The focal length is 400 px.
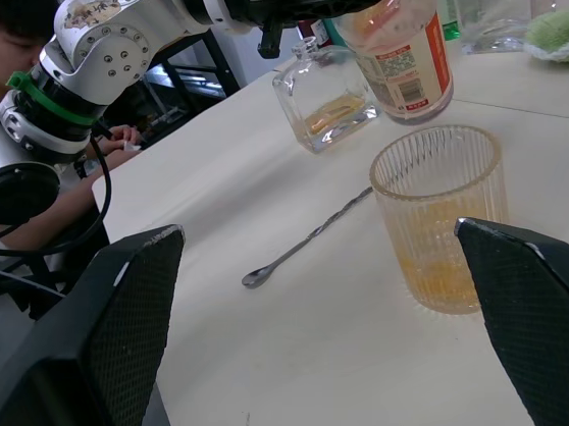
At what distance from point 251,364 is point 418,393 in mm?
107

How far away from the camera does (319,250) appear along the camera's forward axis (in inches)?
12.86

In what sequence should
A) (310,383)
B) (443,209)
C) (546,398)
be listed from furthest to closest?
(310,383), (443,209), (546,398)

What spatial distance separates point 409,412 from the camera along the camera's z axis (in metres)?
0.206

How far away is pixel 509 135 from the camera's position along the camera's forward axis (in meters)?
0.345

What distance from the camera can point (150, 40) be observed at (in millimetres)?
295

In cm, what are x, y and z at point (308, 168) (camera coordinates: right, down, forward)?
(2.5, -4.9, 43.5)

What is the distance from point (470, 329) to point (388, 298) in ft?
0.179

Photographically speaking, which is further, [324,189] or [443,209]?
[324,189]

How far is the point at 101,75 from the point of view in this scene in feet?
0.962

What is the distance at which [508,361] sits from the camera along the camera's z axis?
3.29 inches

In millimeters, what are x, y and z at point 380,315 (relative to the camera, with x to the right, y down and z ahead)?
(61, 65, 258)

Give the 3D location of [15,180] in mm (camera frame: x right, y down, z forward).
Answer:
(-203, -24, 297)

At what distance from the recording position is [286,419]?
0.227 meters

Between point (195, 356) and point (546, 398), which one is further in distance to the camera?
point (195, 356)

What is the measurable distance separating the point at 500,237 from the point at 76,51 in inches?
11.70

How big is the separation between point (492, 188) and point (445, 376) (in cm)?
10.2

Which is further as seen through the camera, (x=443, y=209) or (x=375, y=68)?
(x=375, y=68)

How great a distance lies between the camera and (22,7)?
752 mm

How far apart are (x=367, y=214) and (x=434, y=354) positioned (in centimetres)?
13.7

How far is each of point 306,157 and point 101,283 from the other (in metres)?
0.403

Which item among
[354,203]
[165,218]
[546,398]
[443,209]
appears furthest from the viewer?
[165,218]

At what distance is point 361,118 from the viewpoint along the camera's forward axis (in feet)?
1.498
